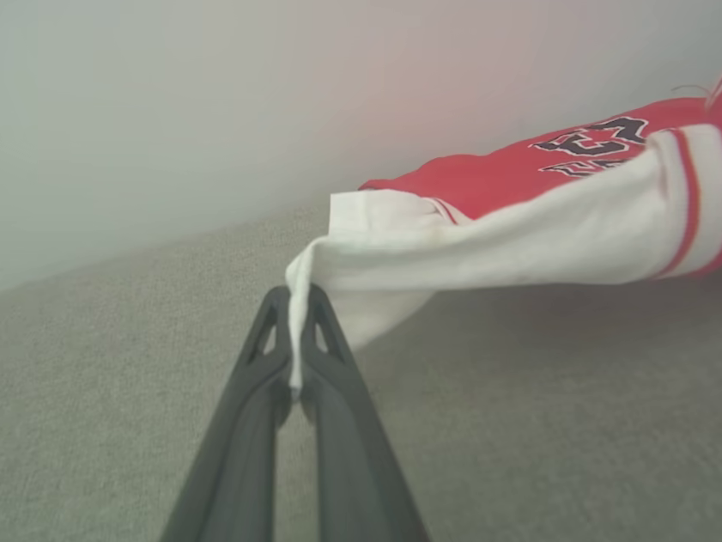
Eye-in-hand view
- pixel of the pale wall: column 20, row 101
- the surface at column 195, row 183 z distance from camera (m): 0.425
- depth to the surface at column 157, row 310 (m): 0.242
